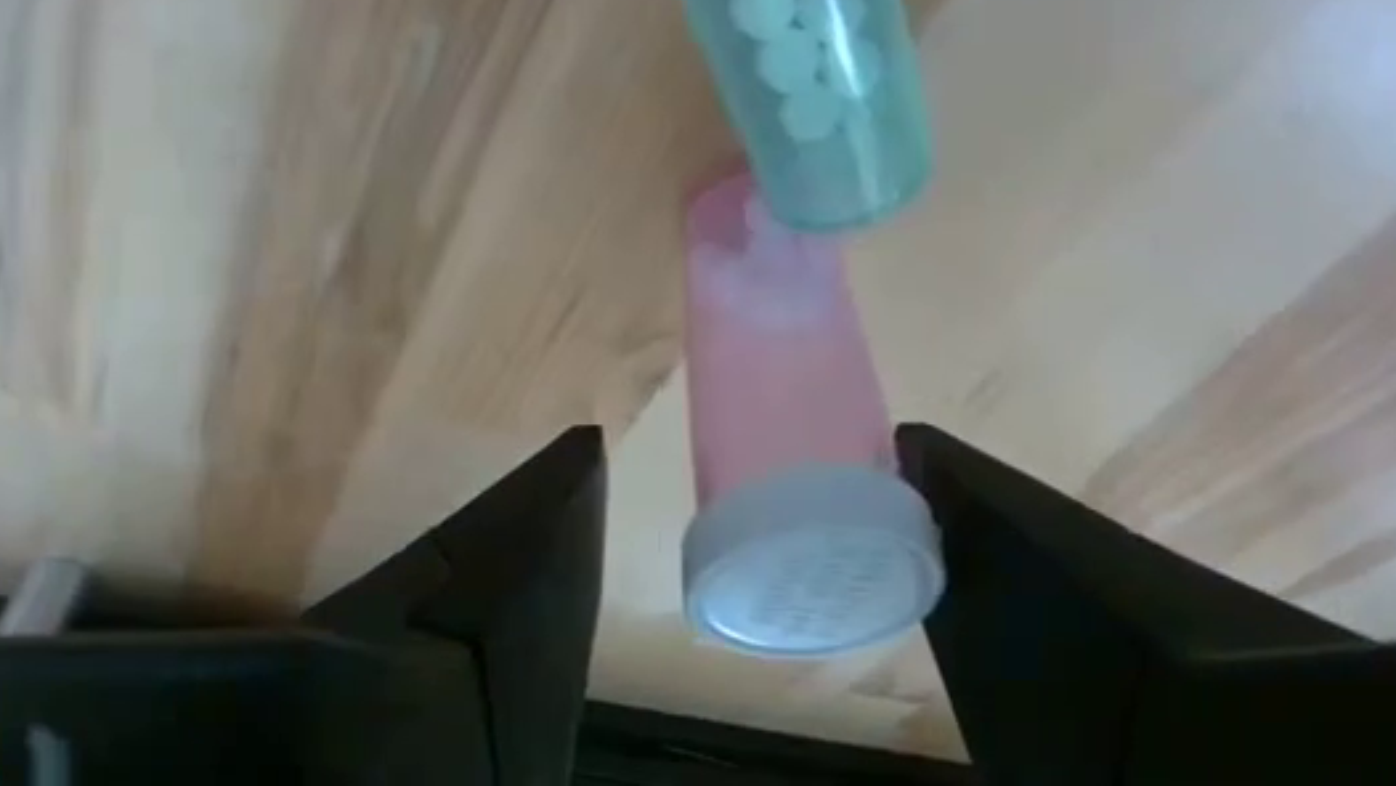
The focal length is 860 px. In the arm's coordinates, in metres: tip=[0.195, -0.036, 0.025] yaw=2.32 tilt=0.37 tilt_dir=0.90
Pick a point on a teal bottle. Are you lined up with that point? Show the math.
Teal bottle: pixel (773, 14)
Where the gripper would land: (748, 466)
Gap right in the image ≈ 0.002 m
Gap up in the image ≈ 0.052 m
Image right, in the arm's axes = (cos(yaw), sin(yaw)) = (cos(2.32), sin(2.32)) = (-0.681, 0.732)
Image up, in the arm's axes = (-sin(yaw), cos(yaw)) = (-0.732, -0.681)
Move = gap right × image right + gap up × image up = 0.002 × (-0.681, 0.732) + 0.052 × (-0.732, -0.681) = (-0.039, -0.034) m
New position = tip + move = (0.195, -0.036) + (-0.039, -0.034) = (0.156, -0.070) m
Length of the move = √((-0.039)² + (-0.034)²) = 0.052 m
Lined up (within 0.02 m)? 0.052 ≥ 0.02, so no
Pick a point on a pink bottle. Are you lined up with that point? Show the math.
Pink bottle: pixel (781, 404)
Where the gripper would land: (748, 466)
Gap right in the image ≈ 0.001 m
Gap up in the image ≈ 0.018 m
Image right, in the arm's axes = (cos(yaw), sin(yaw)) = (cos(2.32), sin(2.32)) = (-0.681, 0.732)
Image up, in the arm's axes = (-sin(yaw), cos(yaw)) = (-0.732, -0.681)
Move = gap right × image right + gap up × image up = 0.001 × (-0.681, 0.732) + 0.018 × (-0.732, -0.681) = (-0.014, -0.012) m
New position = tip + move = (0.195, -0.036) + (-0.014, -0.012) = (0.181, -0.048) m
Length of the move = √((-0.014)² + (-0.012)²) = 0.018 m
Lined up (within 0.02 m)? 0.018 < 0.02, so yes
